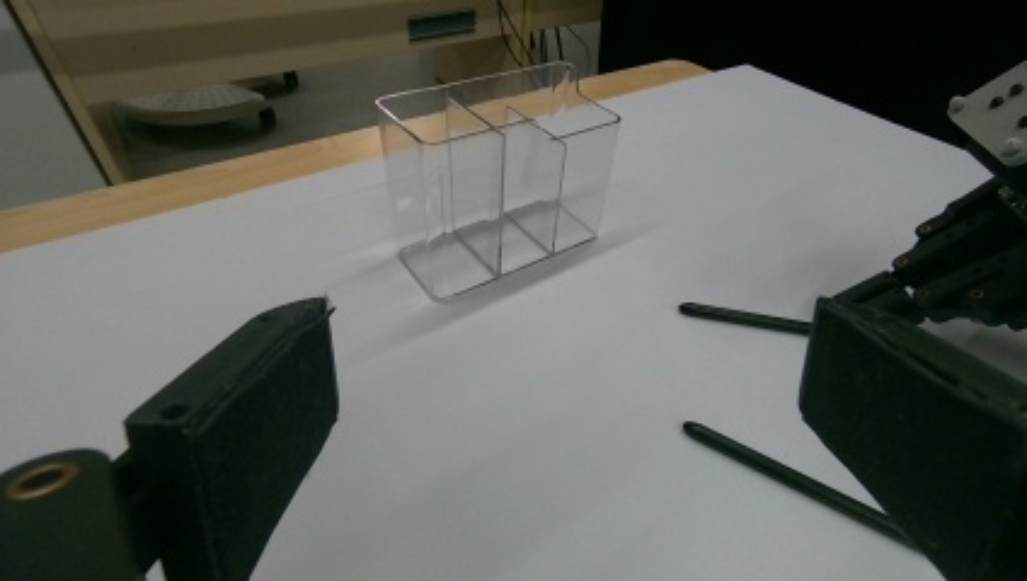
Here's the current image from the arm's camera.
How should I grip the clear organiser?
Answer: Grip it gently by its outer walls, since the thin clear plastic could crack if squeezed hard.
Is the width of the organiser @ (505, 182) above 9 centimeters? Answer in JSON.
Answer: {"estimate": true}
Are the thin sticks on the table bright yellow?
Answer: No, the thin sticks are black or very dark.
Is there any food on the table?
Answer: No, there is no food visible on the table.
